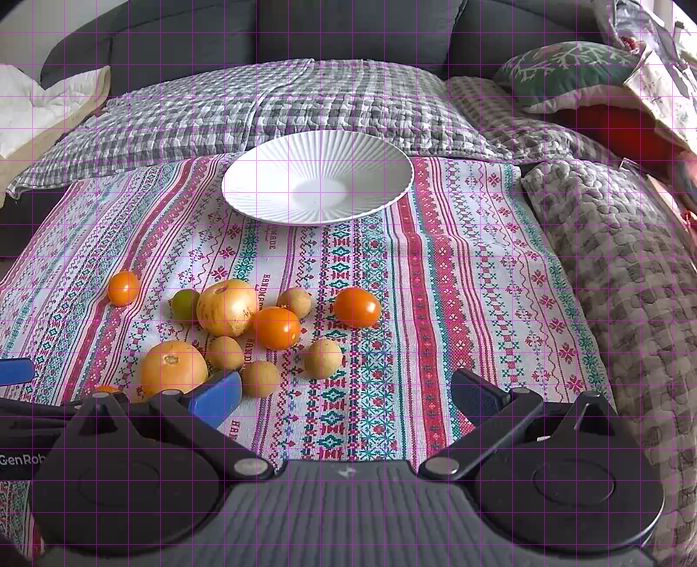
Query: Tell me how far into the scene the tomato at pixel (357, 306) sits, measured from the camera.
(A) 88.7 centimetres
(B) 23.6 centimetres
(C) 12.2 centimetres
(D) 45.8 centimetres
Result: B
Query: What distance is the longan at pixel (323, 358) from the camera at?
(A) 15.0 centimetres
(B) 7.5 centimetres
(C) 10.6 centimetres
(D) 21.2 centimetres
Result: D
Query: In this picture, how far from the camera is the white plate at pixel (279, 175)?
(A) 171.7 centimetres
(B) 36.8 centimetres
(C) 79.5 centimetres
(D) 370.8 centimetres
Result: B
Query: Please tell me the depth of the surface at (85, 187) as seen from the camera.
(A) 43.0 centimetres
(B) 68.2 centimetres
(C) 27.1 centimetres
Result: A
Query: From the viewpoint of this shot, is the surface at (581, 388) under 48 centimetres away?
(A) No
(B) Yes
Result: B
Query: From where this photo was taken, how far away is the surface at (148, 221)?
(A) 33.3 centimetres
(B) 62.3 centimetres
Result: A
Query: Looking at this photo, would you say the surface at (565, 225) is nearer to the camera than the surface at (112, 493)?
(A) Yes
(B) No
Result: B
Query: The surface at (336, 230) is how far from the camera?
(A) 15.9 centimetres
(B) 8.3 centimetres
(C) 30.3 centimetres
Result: C
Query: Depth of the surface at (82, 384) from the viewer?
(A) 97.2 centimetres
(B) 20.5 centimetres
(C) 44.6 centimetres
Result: B
